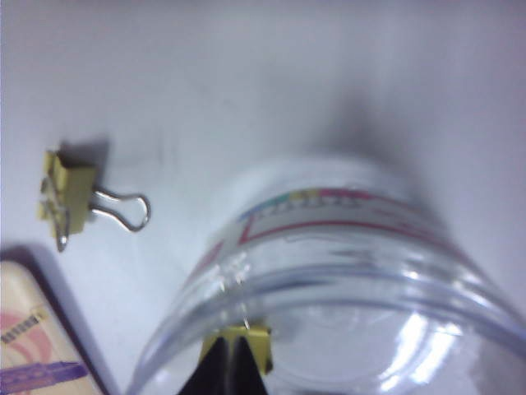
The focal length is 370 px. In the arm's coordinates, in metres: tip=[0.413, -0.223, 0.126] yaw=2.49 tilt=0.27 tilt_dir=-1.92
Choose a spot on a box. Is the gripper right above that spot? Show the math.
Box: at (345, 281)
Going straight down, the gripper lands at: (245, 306)
Offset right in the picture ≈ 0.030 m
Offset up in the picture ≈ 0.009 m
Picture right, in the arm's axes = (cos(yaw), sin(yaw)) = (cos(2.49), sin(2.49)) = (-0.795, 0.606)
Picture up, in the arm's axes = (-sin(yaw), cos(yaw)) = (-0.606, -0.795)
Move = offset right * picture right + offset up * picture up = 0.030 * (-0.795, 0.606) + 0.009 * (-0.606, -0.795) = (-0.029, 0.011) m
New position = tip + move = (0.413, -0.223) + (-0.029, 0.011) = (0.384, -0.212) m
Length of the move = sqrt((-0.029)^2 + 0.011^2) = 0.031 m
Lined up (within 0.02 m)? 0.031 >= 0.02, so no
